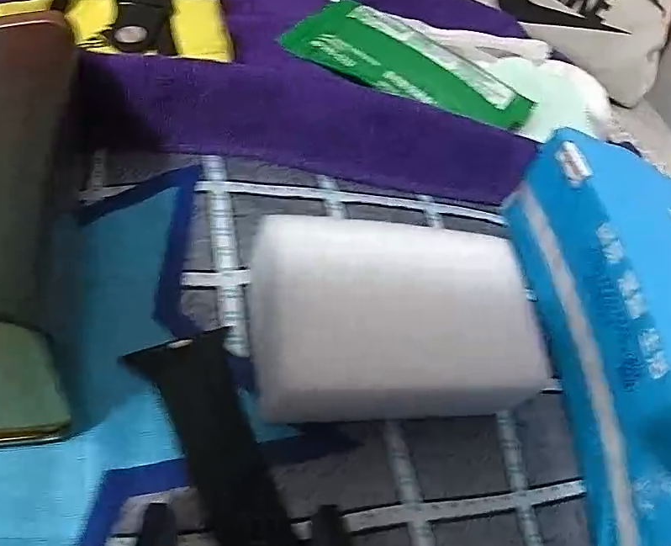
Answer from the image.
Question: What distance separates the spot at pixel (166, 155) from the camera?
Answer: About 18.3 cm from the camera.

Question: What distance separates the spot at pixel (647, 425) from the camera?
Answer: About 13.1 cm from the camera.

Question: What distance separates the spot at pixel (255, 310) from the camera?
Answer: About 14.1 cm from the camera.

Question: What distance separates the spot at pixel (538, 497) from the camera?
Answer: About 14.7 cm from the camera.

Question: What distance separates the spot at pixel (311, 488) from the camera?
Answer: About 12.6 cm from the camera.

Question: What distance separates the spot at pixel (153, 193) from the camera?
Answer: About 17.1 cm from the camera.

